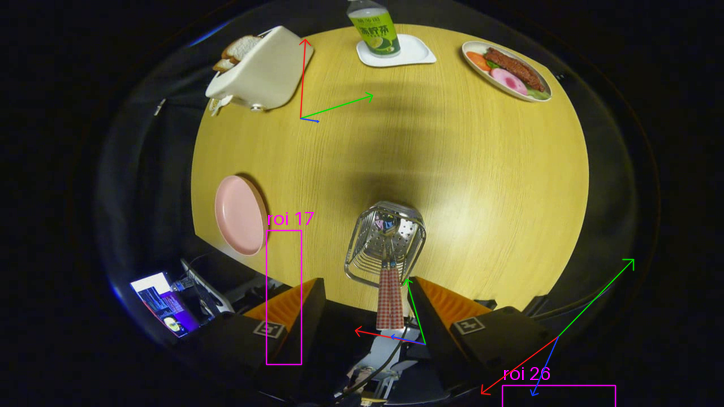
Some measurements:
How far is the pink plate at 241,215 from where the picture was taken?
39.7 centimetres
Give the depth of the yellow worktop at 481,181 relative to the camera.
23.9 centimetres
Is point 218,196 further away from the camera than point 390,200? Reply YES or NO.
YES
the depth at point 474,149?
23.3 centimetres
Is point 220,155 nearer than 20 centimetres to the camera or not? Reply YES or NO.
NO
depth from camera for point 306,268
36.3 centimetres
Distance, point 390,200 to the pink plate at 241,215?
37.5 centimetres
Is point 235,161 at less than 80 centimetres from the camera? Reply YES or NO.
YES
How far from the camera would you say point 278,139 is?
33.5 centimetres
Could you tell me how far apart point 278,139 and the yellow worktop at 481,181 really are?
39.1 centimetres
